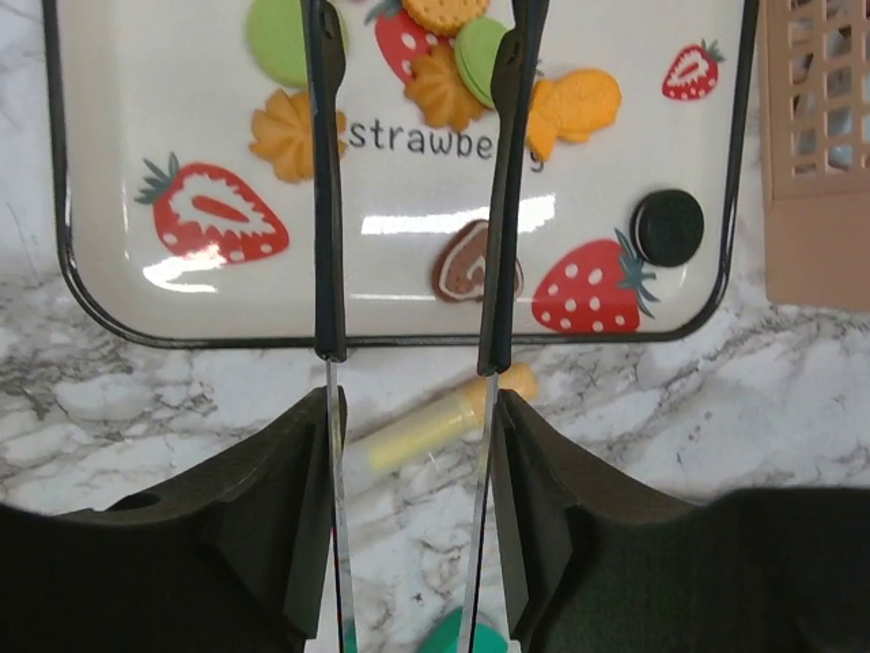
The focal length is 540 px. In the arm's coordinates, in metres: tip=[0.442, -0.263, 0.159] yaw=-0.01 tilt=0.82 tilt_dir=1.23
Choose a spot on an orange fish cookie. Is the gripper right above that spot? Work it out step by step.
Orange fish cookie: at (575, 105)
Where the gripper would land: (344, 344)
Gap right in the picture ~ 0.120 m
Gap up in the picture ~ 0.122 m
Picture right, in the arm's axes = (cos(yaw), sin(yaw)) = (cos(-0.01), sin(-0.01)) = (1.000, -0.010)
Picture up, in the arm's axes = (-sin(yaw), cos(yaw)) = (0.010, 1.000)
Move = gap right * picture right + gap up * picture up = 0.120 * (1.000, -0.010) + 0.122 * (0.010, 1.000) = (0.121, 0.121) m
Target = tip + move = (0.442, -0.263) + (0.121, 0.121) = (0.563, -0.142) m
Distance to move = sqrt(0.121**2 + 0.121**2) = 0.171 m
Lined up (within 0.02 m)? 0.171 >= 0.02, so no
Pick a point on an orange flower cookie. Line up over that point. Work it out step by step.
Orange flower cookie: at (282, 128)
Where the gripper would land: (344, 344)
Gap right in the picture ~ -0.027 m
Gap up in the picture ~ 0.102 m
Picture right, in the arm's axes = (cos(yaw), sin(yaw)) = (cos(-0.01), sin(-0.01)) = (1.000, -0.010)
Picture up, in the arm's axes = (-sin(yaw), cos(yaw)) = (0.010, 1.000)
Move = gap right * picture right + gap up * picture up = -0.027 * (1.000, -0.010) + 0.102 * (0.010, 1.000) = (-0.026, 0.102) m
Target = tip + move = (0.442, -0.263) + (-0.026, 0.102) = (0.416, -0.161) m
Distance to move = sqrt((-0.026)**2 + 0.102**2) = 0.105 m
Lined up before moving (within 0.02 m)? 0.105 >= 0.02, so no
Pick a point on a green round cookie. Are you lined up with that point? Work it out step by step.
Green round cookie: at (276, 40)
Where the gripper would land: (344, 344)
Gap right in the picture ~ -0.028 m
Gap up in the picture ~ 0.141 m
Picture right, in the arm's axes = (cos(yaw), sin(yaw)) = (cos(-0.01), sin(-0.01)) = (1.000, -0.010)
Picture up, in the arm's axes = (-sin(yaw), cos(yaw)) = (0.010, 1.000)
Move = gap right * picture right + gap up * picture up = -0.028 * (1.000, -0.010) + 0.141 * (0.010, 1.000) = (-0.027, 0.141) m
Target = tip + move = (0.442, -0.263) + (-0.027, 0.141) = (0.415, -0.122) m
Distance to move = sqrt((-0.027)**2 + 0.141**2) = 0.144 m
Lined up (within 0.02 m)? 0.144 >= 0.02, so no
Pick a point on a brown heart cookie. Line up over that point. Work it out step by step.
Brown heart cookie: at (460, 265)
Where the gripper would land: (344, 344)
Gap right in the picture ~ 0.061 m
Gap up in the picture ~ 0.039 m
Picture right, in the arm's axes = (cos(yaw), sin(yaw)) = (cos(-0.01), sin(-0.01)) = (1.000, -0.010)
Picture up, in the arm's axes = (-sin(yaw), cos(yaw)) = (0.010, 1.000)
Move = gap right * picture right + gap up * picture up = 0.061 * (1.000, -0.010) + 0.039 * (0.010, 1.000) = (0.061, 0.038) m
Target = tip + move = (0.442, -0.263) + (0.061, 0.038) = (0.503, -0.225) m
Distance to move = sqrt(0.061**2 + 0.038**2) = 0.072 m
Lined up before moving (within 0.02 m)? 0.072 >= 0.02, so no
